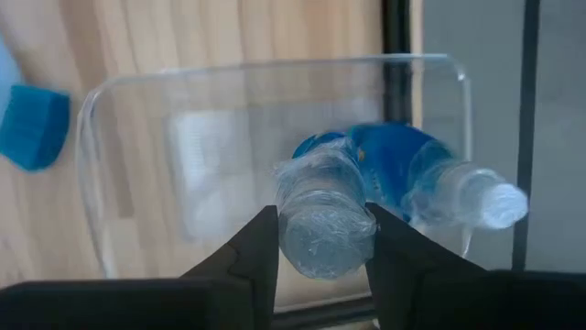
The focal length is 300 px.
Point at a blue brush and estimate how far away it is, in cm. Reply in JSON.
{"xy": [35, 122], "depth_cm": 22.4}
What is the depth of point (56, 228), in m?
0.263
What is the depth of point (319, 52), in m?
0.274
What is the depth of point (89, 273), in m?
0.273
